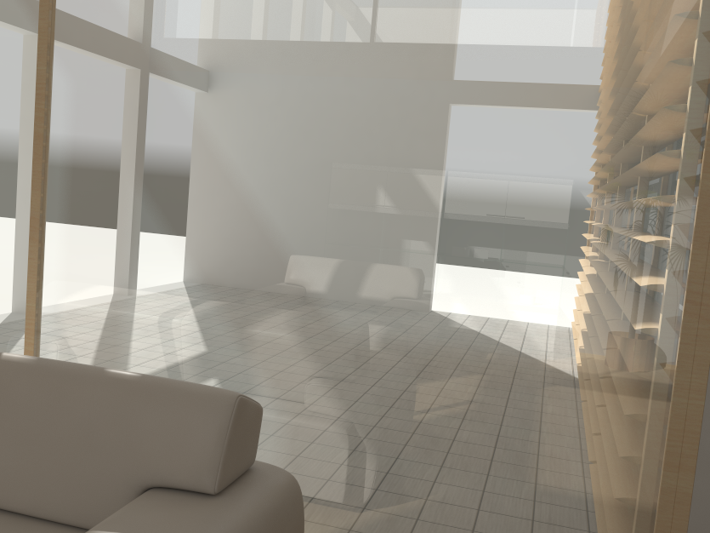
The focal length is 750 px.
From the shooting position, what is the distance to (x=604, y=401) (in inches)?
103

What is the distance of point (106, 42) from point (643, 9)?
2014 mm

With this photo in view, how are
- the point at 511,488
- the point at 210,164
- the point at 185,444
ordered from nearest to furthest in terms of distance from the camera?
the point at 185,444
the point at 511,488
the point at 210,164

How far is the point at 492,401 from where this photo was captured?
272 centimetres

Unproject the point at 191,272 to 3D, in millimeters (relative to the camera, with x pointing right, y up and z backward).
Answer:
(-653, -22, -2991)

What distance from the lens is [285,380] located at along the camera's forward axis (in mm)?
2917

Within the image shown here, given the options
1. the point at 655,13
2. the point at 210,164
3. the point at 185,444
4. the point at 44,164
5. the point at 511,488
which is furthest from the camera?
the point at 44,164

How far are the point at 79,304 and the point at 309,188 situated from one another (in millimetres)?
1125

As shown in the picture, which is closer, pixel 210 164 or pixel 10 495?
pixel 10 495

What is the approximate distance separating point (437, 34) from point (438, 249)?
2.50 feet

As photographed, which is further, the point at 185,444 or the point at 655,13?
the point at 655,13

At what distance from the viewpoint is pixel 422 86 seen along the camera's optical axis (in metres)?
2.71

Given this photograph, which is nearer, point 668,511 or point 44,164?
point 668,511

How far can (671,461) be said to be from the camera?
2576 millimetres

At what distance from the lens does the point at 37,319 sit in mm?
3193

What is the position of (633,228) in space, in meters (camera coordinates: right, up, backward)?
(0.93, 0.13, -2.56)

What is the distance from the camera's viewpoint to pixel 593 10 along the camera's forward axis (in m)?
2.55

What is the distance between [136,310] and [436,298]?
1.24 m

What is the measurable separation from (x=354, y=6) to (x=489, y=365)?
1387 mm

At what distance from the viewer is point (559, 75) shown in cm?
259

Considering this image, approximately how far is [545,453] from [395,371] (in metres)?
0.60

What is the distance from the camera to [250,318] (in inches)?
116

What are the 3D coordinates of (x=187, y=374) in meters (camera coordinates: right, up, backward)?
(-0.68, -0.44, -3.03)
